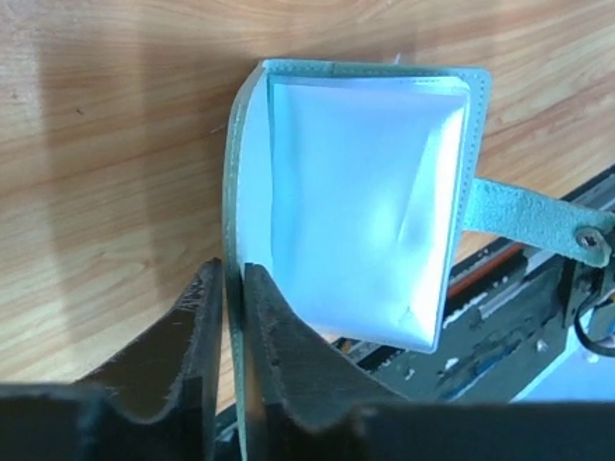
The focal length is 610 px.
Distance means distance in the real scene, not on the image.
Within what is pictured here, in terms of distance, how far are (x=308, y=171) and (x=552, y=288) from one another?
1.020 feet

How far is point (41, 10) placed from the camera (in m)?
0.143

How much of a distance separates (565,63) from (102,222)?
277 mm

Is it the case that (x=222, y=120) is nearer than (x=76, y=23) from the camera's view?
No

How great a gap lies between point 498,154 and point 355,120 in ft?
0.532

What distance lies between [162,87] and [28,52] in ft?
0.135

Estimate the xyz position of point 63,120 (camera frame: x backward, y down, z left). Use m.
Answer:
(-0.157, -0.030, 0.066)

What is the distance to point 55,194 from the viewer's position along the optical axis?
0.534ft

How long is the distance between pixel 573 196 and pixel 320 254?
0.926 ft

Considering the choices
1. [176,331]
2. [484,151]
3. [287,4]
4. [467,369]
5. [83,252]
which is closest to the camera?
[176,331]

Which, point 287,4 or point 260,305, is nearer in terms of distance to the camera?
point 260,305

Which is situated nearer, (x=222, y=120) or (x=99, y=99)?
(x=99, y=99)

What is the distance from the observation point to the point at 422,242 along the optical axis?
20.9 centimetres

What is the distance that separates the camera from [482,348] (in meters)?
0.396

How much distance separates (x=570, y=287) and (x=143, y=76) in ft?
1.212

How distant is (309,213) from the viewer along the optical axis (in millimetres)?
194

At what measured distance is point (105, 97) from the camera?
16.3 centimetres

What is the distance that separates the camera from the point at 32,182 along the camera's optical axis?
157 millimetres

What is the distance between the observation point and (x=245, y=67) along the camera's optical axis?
193mm

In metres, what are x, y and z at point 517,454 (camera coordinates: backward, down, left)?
(-0.034, 0.012, -0.011)

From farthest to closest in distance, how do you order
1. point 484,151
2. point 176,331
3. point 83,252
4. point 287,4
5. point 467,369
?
point 467,369 > point 484,151 > point 287,4 > point 83,252 > point 176,331

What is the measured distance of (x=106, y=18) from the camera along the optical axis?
0.509ft

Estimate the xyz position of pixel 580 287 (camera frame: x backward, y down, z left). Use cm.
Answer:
(-45.4, 3.9, -19.2)
